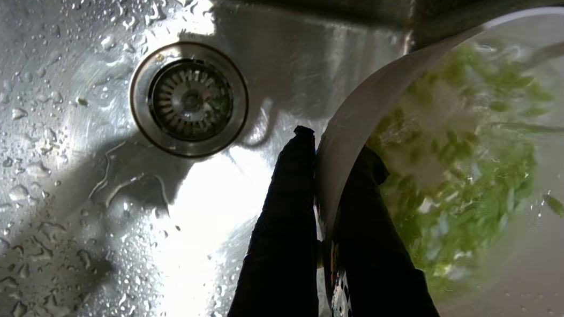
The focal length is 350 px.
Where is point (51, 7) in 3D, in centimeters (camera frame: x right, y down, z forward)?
(-20.5, -13.5, 31.8)

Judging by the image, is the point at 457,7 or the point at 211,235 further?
the point at 211,235

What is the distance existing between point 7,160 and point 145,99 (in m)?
0.143

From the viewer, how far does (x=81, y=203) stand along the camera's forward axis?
1.190 feet

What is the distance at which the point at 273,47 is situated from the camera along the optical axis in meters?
0.371

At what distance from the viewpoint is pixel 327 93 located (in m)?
0.396

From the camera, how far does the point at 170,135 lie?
1.213 feet

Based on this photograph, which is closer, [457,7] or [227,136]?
[457,7]

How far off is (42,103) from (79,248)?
6.12 inches

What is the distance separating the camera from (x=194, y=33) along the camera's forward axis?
35.1 cm

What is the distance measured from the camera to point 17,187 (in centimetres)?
34.5

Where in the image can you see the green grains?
(457, 179)

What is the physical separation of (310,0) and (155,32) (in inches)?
6.11

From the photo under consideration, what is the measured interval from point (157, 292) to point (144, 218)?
9.4 centimetres

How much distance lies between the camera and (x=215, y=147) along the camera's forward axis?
38.3 cm

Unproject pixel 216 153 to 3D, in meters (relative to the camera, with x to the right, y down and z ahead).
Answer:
(-0.071, -0.005, 0.385)

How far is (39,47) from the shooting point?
0.323m
